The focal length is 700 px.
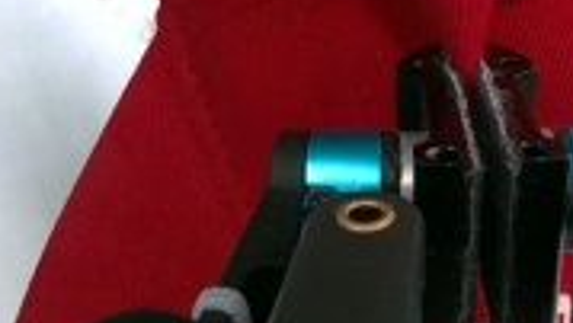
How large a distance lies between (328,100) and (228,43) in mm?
23

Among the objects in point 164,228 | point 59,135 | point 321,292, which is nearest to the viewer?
point 321,292

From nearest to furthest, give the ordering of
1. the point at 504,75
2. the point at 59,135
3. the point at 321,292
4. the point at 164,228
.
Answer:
the point at 321,292 < the point at 504,75 < the point at 164,228 < the point at 59,135

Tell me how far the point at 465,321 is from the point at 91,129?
281mm

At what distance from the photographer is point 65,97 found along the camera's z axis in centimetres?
35.4

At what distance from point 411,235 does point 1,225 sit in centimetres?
27.6

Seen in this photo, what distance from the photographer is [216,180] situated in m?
0.130

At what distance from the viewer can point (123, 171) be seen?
14.2cm

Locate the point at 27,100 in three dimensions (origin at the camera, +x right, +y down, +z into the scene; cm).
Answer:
(-12.3, -3.1, 35.5)

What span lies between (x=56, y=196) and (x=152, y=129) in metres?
0.193

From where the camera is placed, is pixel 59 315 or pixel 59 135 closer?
pixel 59 315

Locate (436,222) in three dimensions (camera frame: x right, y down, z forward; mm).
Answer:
(18, 7, 81)

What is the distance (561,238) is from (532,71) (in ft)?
0.083

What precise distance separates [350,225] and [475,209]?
0.061ft

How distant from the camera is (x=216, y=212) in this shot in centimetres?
13.0

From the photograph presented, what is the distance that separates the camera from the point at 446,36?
0.096 metres

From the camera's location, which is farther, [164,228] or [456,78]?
[164,228]

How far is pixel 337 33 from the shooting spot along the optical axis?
11.5cm

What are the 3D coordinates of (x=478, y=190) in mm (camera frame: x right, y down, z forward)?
(22, 3, 79)

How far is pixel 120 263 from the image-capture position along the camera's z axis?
0.456 feet

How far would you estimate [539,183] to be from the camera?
0.076 metres

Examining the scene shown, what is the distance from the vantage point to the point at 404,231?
2.64 inches
